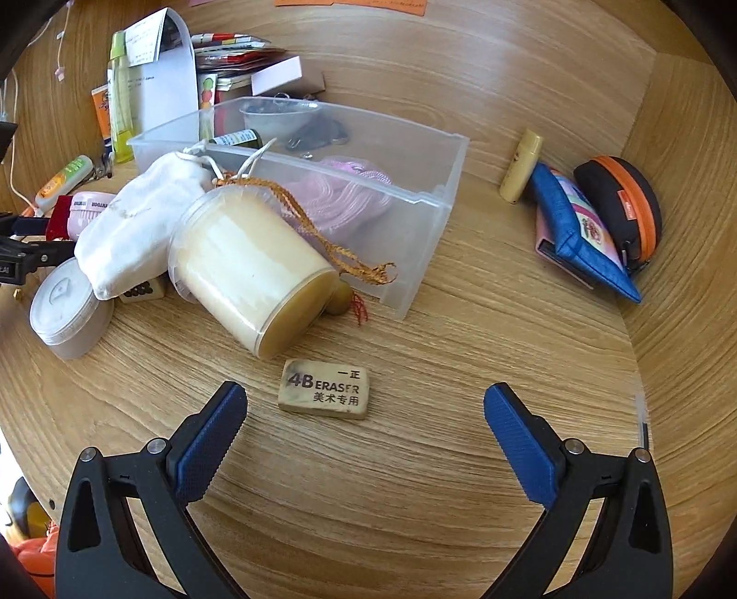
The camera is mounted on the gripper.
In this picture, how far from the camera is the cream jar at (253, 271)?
10.2 centimetres
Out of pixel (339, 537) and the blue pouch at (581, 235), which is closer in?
Pixel (339, 537)
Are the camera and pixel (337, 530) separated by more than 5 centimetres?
Yes
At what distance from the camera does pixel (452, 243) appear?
23.3 centimetres
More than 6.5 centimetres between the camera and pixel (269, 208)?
Yes
